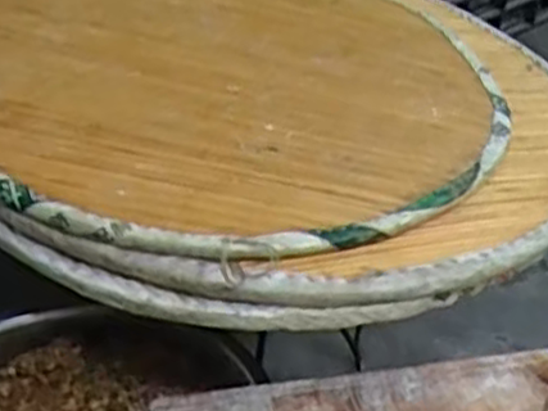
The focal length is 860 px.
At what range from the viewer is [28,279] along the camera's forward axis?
1032mm

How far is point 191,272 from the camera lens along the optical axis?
61.3cm

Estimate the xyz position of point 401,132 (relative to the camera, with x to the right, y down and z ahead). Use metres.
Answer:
(0.111, -0.063, 0.746)

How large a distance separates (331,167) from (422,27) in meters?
0.292

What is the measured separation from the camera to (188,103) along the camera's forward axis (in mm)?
754

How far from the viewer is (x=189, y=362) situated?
2.546 feet

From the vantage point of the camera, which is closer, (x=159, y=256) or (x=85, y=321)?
(x=159, y=256)

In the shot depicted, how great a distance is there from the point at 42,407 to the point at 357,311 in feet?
0.988

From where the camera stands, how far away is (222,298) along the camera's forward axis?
605mm

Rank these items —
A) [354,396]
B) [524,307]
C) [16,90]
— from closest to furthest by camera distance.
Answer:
[354,396], [16,90], [524,307]

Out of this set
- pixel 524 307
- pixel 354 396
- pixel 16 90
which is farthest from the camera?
pixel 524 307

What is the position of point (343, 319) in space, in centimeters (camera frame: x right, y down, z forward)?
(4.9, 8.0, 61.2)

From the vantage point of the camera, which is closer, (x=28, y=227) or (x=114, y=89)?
(x=28, y=227)

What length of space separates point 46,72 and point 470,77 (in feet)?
1.311

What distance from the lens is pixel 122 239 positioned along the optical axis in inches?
24.36

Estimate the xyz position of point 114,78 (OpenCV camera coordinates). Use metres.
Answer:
(-0.142, -0.114, 0.792)

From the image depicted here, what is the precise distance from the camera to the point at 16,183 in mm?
651

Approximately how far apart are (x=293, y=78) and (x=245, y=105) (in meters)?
0.063

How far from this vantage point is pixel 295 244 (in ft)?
2.043

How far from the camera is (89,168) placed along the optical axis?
684mm

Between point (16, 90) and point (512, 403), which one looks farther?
point (16, 90)

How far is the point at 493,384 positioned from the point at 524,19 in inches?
32.86

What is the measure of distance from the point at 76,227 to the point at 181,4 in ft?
1.223
